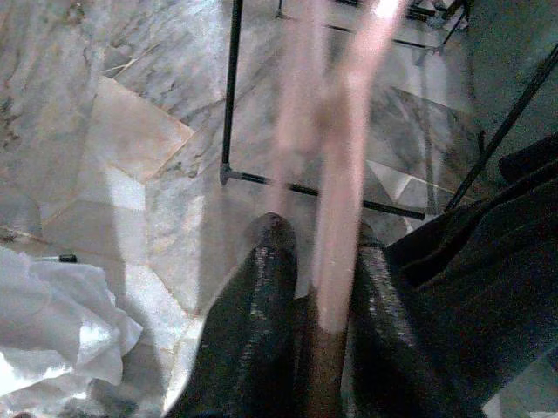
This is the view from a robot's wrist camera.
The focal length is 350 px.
Q: Okay, point (137, 27) versus point (79, 321): which one's closer to the camera? Answer in a sentence.
A: Of point (137, 27) and point (79, 321), the lower depth value goes to point (79, 321).
Q: What's the camera depth reading for point (171, 217)? Answer in a sentence.
A: Seen from the camera, point (171, 217) lies at a depth of 80.9cm.
Q: Where along the depth axis is point (183, 222), counting from the camera? Answer in a sentence.
A: The z-distance from the camera to point (183, 222) is 80.8cm.
Q: From the camera's point of view, is point (308, 392) more than 15cm away? Yes or no?
A: No.
Q: Depth estimate for point (72, 142), please. Answer in a sentence.
A: The distance from the camera to point (72, 142) is 85.8cm.
Q: Find the depth of point (439, 195). Answer in a sentence.
A: Point (439, 195) appears at a camera distance of 88.1cm.
